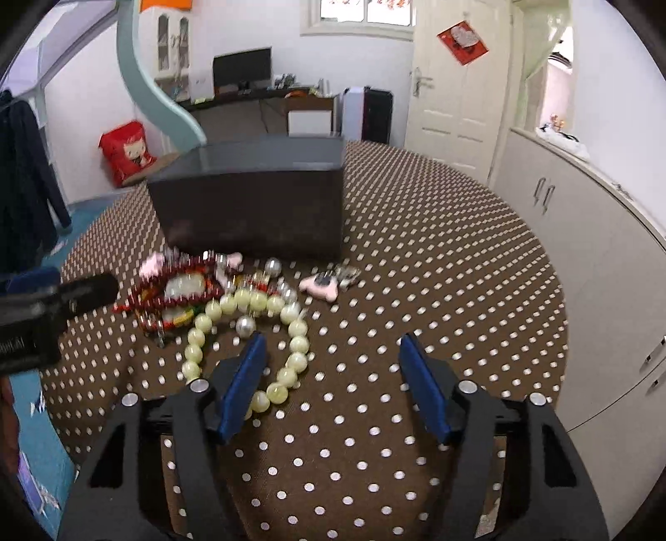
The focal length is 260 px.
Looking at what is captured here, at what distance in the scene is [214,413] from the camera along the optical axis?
0.212ft

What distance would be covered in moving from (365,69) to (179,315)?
2.201 meters

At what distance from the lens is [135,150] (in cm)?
125.3

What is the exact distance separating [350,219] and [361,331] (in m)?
0.122

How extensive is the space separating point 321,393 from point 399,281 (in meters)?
0.095

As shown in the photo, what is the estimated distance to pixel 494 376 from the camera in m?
0.116

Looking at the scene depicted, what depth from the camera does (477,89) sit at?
1.443m

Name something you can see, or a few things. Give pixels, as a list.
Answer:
- pale green bead bracelet (250,325)

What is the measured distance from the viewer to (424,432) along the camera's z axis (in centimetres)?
9.8

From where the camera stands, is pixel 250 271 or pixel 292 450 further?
pixel 250 271

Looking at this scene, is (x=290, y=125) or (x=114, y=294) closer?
(x=114, y=294)

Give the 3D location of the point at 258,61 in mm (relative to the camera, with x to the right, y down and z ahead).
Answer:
(-593, -1677, 1482)

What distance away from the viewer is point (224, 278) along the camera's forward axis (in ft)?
0.513

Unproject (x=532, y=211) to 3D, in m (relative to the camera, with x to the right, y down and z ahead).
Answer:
(0.836, -0.250, 0.812)

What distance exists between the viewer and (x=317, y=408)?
0.109m

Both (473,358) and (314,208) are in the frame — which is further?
(314,208)

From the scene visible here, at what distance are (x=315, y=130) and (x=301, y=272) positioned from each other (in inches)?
60.19

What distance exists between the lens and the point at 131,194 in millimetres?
309
